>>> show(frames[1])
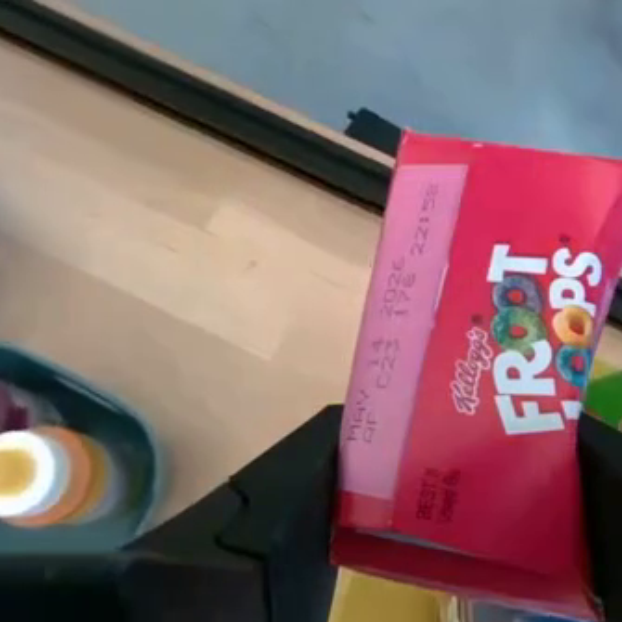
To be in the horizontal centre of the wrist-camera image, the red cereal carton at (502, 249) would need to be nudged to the left.
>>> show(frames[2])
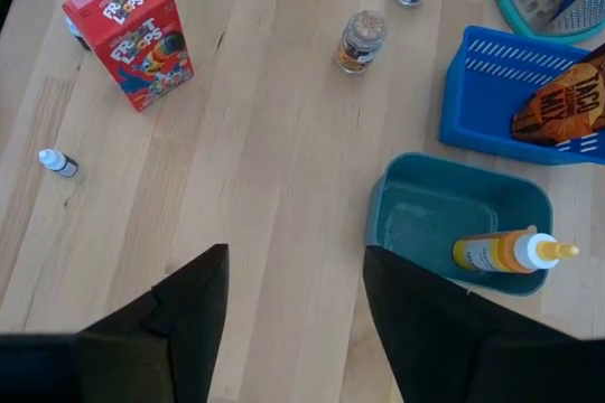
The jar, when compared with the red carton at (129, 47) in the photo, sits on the right.
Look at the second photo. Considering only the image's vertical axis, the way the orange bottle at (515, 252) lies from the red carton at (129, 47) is down.
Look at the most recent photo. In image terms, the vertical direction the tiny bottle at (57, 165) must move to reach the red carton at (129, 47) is up.
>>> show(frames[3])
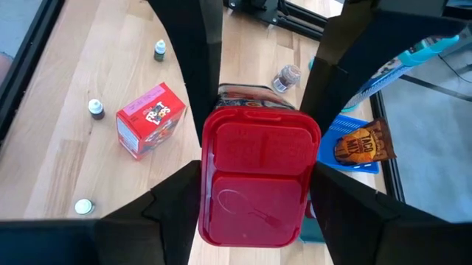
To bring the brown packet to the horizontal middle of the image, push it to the left.
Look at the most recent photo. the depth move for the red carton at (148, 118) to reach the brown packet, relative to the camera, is farther
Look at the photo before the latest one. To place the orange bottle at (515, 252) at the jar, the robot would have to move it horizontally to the left in the image.
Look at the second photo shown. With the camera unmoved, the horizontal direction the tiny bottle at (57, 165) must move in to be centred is right.
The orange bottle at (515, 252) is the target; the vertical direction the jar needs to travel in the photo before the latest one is down.
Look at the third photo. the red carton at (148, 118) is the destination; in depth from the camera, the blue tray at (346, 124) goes closer
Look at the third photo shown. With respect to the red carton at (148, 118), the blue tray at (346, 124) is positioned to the right in the frame.
